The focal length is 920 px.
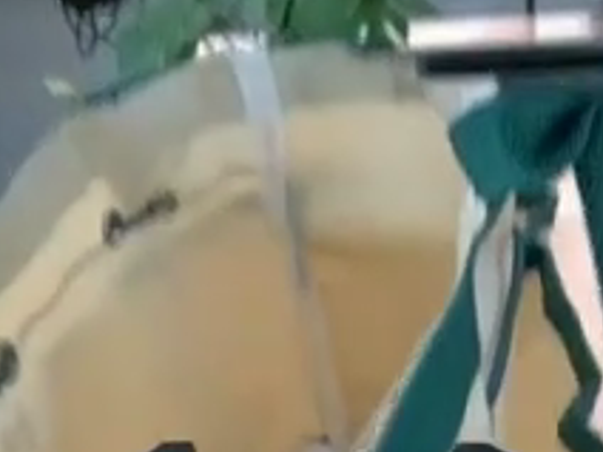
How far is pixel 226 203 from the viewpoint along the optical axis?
0.881ft

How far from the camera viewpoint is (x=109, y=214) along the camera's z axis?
0.245m

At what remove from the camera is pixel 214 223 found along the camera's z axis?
0.268 m

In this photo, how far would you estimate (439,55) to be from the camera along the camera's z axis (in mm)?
604

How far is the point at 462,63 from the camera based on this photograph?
0.597m

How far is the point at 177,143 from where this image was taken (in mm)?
261

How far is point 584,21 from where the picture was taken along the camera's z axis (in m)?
0.655

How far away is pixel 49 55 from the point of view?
3579 mm
